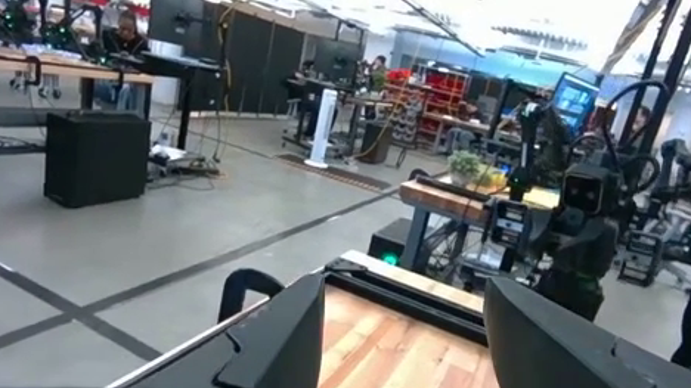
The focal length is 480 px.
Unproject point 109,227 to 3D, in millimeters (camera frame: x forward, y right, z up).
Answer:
(2777, -1339, -196)

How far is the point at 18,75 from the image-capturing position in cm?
289.4

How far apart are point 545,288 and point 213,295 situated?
6.254 feet

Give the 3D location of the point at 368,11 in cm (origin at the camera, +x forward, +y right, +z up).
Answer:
(516.3, 25.0, 194.1)

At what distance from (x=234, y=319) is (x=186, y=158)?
3643mm

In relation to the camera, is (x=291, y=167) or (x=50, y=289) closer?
(x=50, y=289)

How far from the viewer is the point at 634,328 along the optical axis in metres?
2.872

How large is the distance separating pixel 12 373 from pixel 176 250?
1.161 meters

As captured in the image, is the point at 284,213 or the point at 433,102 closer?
the point at 284,213

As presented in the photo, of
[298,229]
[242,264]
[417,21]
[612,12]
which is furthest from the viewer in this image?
[417,21]

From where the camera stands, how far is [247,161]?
15.621 ft

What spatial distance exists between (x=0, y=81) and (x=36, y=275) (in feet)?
4.806

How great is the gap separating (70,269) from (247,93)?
3381 millimetres

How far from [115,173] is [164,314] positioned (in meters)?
1.375

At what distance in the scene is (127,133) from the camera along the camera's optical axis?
3069 mm

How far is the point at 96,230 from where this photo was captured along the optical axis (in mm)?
2700

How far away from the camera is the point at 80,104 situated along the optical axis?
353.6 centimetres

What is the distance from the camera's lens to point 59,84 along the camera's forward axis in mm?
3469

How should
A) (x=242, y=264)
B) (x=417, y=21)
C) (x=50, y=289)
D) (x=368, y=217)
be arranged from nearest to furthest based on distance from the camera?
(x=50, y=289), (x=242, y=264), (x=368, y=217), (x=417, y=21)

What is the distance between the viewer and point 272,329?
0.250 ft

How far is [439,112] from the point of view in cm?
507.3

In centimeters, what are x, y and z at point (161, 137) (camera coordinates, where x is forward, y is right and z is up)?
(415.1, -155.1, 47.1)

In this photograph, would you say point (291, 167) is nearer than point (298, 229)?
No
